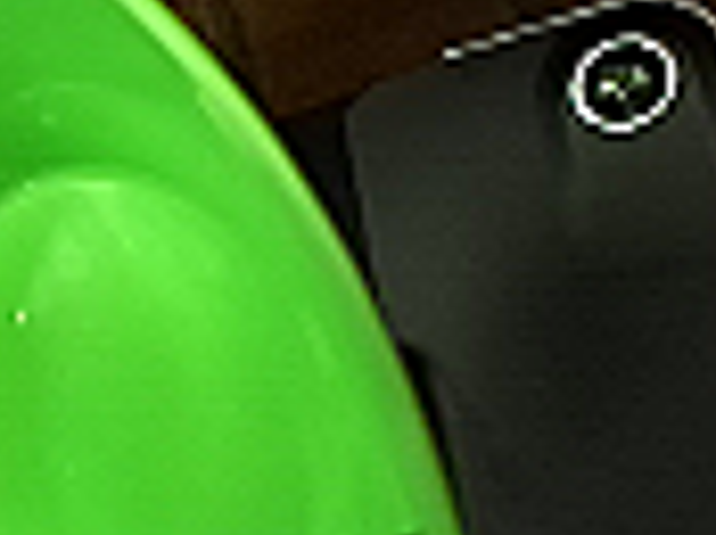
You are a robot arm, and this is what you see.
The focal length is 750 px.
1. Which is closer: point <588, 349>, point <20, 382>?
point <20, 382>
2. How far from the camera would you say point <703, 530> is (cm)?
42.5cm
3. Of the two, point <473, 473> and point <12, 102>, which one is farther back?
point <473, 473>
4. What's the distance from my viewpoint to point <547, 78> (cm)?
47.0cm
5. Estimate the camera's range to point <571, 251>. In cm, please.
46.1cm
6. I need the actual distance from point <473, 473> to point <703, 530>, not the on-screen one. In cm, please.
12.1cm
